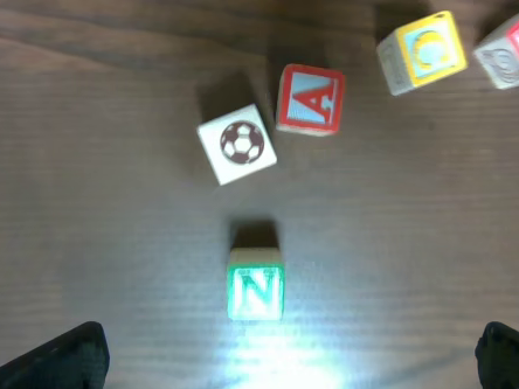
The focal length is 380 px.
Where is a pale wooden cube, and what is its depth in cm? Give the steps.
Pixel: (233, 134)
Edges: (208, 156), (267, 132)
Size in the image = √((267 − 208)² + (156 − 132)²) = 64 px
True size ≈ 3.0 cm
Distance from the camera = focal length × true size ÷ size in the image = 380 × 3.0 ÷ 64 = 17.8 cm
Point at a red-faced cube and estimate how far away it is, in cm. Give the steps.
Pixel: (313, 87)
Edges: (306, 134), (315, 68)
Size in the image = √((315 − 306)² + (134 − 68)²) = 67 px
True size ≈ 3.2 cm
Distance from the camera = focal length × true size ÷ size in the image = 380 × 3.2 ÷ 67 = 18.1 cm
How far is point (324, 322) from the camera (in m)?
0.233
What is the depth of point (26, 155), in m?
0.203
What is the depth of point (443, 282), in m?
0.237
